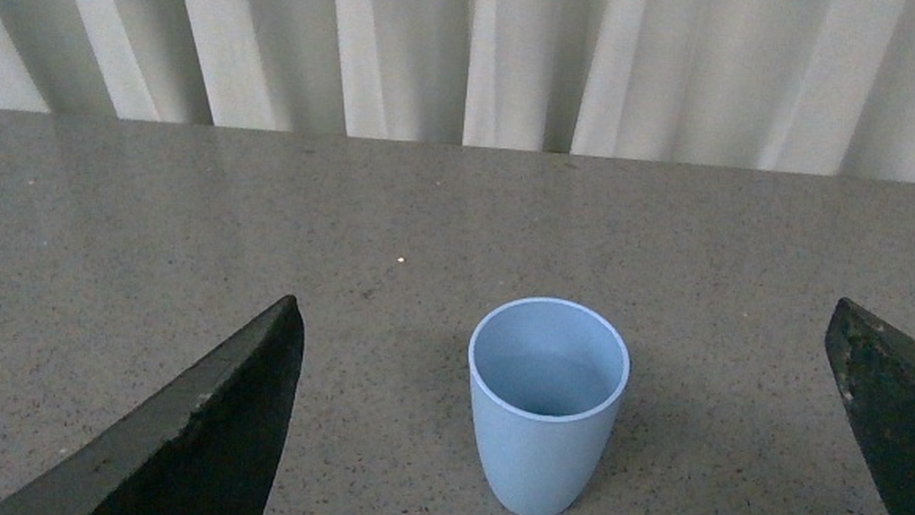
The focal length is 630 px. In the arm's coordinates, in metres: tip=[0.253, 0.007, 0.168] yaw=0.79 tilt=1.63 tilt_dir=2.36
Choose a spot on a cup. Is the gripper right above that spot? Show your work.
Cup: at (549, 364)
Spot straight below the gripper: below the image
Offset right in the image ≈ 0.025 m
Offset up in the image ≈ 0.196 m
Image right, in the arm's axes = (cos(yaw), sin(yaw)) = (cos(0.79), sin(0.79)) = (0.704, 0.710)
Image up, in the arm's axes = (-sin(yaw), cos(yaw)) = (-0.710, 0.704)
Move = offset right * image right + offset up * image up = 0.025 * (0.704, 0.710) + 0.196 * (-0.710, 0.704) = (-0.122, 0.156) m
Target = tip + move = (0.253, 0.007) + (-0.122, 0.156) = (0.131, 0.163) m
Distance to move = sqrt((-0.122)^2 + 0.156^2) = 0.198 m
Lined up (within 0.02 m)? 0.198 >= 0.02, so no
